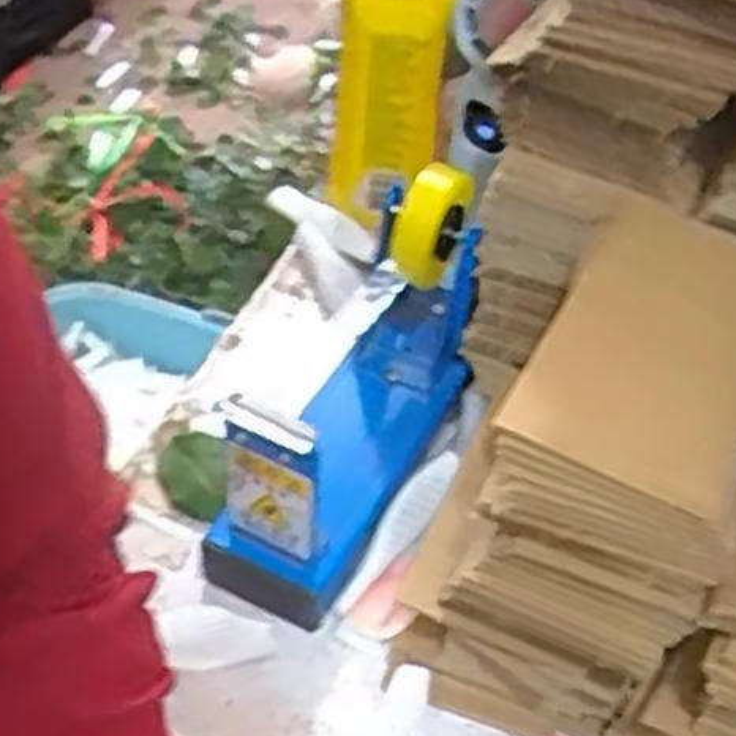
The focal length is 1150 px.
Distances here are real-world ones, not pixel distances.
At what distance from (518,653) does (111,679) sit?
0.19 metres

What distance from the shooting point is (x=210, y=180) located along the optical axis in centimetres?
233.3

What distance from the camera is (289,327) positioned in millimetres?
669

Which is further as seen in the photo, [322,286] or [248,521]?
[322,286]

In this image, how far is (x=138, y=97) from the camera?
2741 millimetres

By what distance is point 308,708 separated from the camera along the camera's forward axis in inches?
19.81

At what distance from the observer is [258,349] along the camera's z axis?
0.65 metres

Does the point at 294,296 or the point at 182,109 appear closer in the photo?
the point at 294,296

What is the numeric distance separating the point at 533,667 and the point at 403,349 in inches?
7.92

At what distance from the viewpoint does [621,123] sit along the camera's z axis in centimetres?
46.5

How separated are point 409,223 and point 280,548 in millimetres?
167

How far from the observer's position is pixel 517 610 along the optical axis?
1.407ft

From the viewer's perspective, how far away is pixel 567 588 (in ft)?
1.36

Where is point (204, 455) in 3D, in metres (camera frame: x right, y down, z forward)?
(-0.081, 0.044, 0.580)

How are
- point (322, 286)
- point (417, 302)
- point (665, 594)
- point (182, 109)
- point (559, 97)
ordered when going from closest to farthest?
point (665, 594) → point (559, 97) → point (417, 302) → point (322, 286) → point (182, 109)

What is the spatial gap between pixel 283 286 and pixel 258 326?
5.5 centimetres

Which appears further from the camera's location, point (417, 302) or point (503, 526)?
point (417, 302)

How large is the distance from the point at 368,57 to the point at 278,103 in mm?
2042

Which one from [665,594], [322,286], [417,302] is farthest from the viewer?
[322,286]

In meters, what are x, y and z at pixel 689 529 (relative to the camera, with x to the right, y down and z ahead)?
(0.106, 0.053, 0.374)

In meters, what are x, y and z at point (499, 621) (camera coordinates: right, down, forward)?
(0.050, 0.097, 0.437)

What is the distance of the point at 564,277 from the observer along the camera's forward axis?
524 millimetres

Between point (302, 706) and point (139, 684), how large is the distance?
181 mm
